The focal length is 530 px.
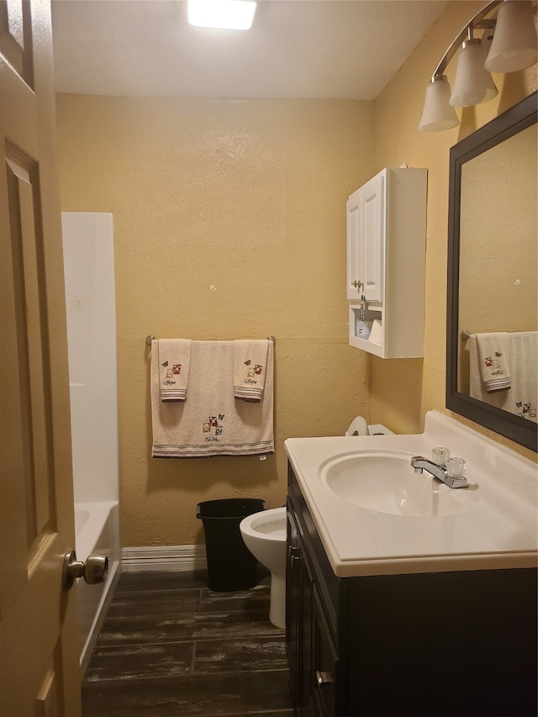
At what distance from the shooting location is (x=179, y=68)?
7.39 feet

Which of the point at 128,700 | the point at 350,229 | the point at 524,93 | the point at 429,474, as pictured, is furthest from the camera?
the point at 350,229

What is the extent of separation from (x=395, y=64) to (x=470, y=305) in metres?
1.24

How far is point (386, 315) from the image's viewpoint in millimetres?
1996

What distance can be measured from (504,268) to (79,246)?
1974 millimetres

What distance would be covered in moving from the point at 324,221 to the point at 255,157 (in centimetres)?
46

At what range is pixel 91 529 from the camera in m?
2.41

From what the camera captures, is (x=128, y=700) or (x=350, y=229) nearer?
(x=128, y=700)

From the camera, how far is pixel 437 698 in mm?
1084

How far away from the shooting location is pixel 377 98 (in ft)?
8.58

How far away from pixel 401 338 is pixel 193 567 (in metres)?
1.69

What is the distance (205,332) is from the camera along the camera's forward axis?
271cm

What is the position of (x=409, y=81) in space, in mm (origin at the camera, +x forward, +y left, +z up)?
(2170, -577, 1133)

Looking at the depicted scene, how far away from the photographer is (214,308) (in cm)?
269

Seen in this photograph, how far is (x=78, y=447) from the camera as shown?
2.68 meters

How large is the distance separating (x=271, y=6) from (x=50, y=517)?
1.76 meters

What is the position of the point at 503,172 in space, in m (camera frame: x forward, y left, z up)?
(1.42, -0.63, 0.50)

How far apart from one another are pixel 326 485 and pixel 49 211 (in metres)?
1.01

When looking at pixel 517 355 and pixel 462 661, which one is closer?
pixel 462 661

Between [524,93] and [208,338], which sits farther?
[208,338]

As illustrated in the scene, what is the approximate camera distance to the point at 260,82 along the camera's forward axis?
241 cm

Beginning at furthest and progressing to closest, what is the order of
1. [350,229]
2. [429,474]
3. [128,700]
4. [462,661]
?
[350,229] > [128,700] > [429,474] > [462,661]

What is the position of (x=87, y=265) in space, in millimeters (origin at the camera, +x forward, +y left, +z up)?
(2605, 891, 459)
